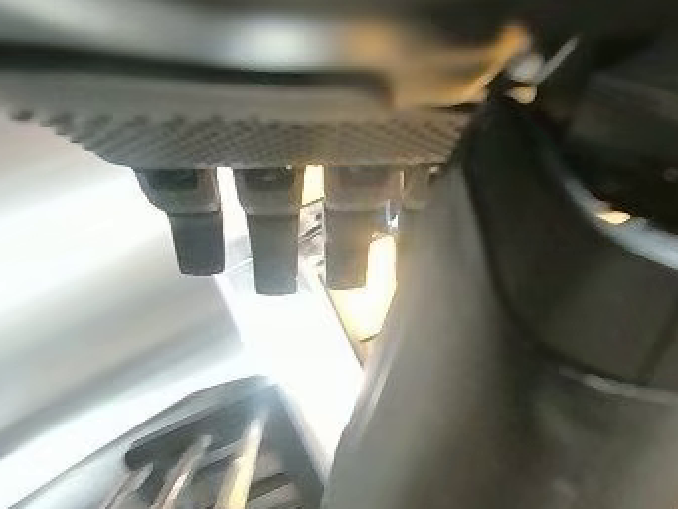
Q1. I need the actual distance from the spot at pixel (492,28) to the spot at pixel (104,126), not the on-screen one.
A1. 4.9 cm

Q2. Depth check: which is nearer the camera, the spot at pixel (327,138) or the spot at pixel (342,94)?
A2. The spot at pixel (342,94)

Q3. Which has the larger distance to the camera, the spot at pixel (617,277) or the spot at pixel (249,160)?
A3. The spot at pixel (249,160)

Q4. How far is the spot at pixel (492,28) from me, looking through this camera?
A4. 5.8 cm

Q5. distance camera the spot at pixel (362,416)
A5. 6.9 cm

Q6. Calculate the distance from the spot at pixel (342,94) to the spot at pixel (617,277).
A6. 3.1 cm

